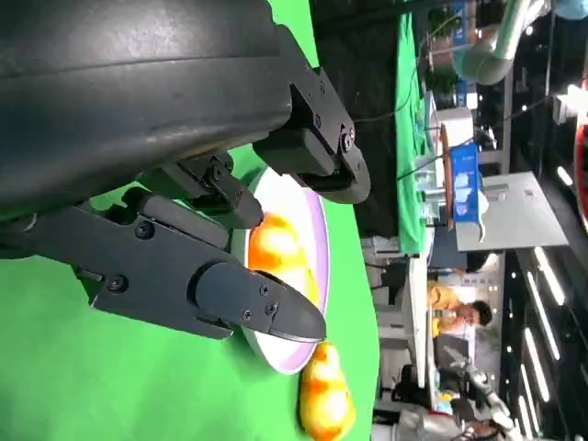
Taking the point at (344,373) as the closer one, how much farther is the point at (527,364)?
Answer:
Estimated 4271 millimeters.
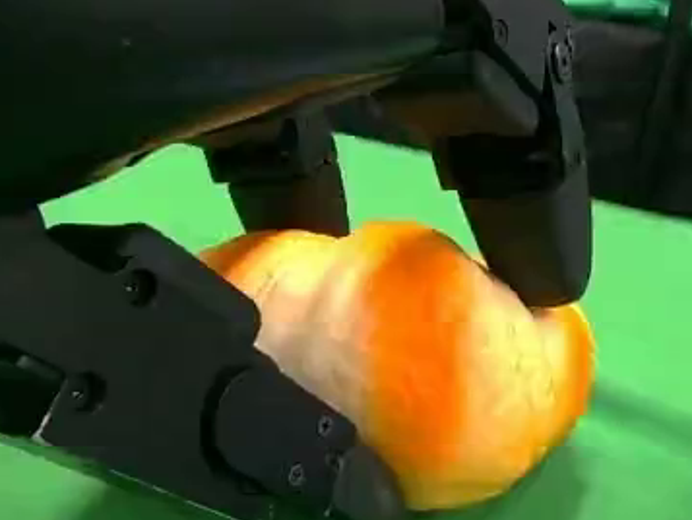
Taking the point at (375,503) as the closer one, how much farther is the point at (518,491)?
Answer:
Estimated 49 millimeters.
